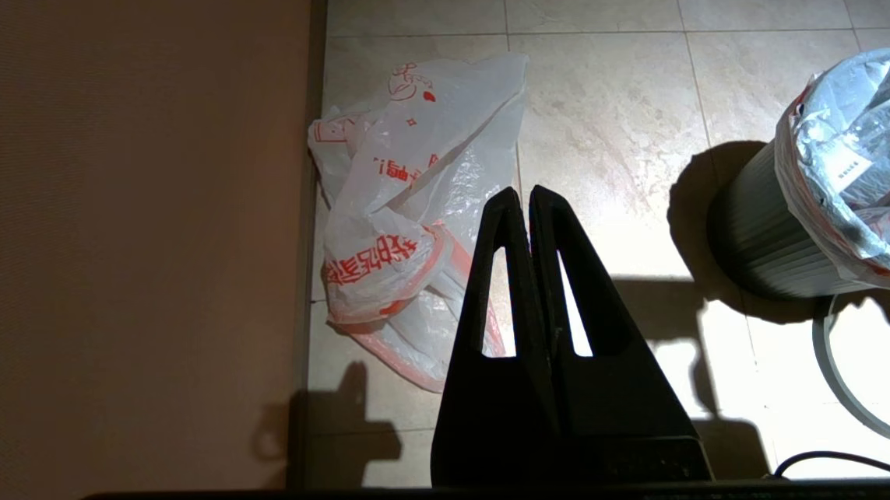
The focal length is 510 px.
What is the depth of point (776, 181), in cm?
60.2
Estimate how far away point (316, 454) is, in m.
0.69
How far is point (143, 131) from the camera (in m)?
0.34
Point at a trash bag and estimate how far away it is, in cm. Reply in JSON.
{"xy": [875, 143], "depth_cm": 62.1}
